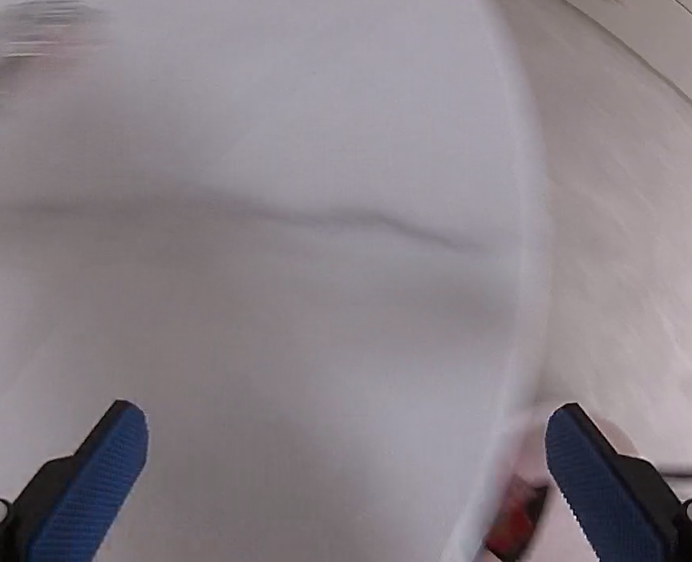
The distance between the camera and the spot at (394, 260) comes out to twenty-five centimetres.
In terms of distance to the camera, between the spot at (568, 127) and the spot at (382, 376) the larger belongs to the spot at (568, 127).
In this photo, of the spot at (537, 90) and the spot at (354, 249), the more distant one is the spot at (537, 90).
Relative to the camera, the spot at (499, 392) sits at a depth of twenty-three centimetres.
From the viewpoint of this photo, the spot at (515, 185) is twenty-eight centimetres away.
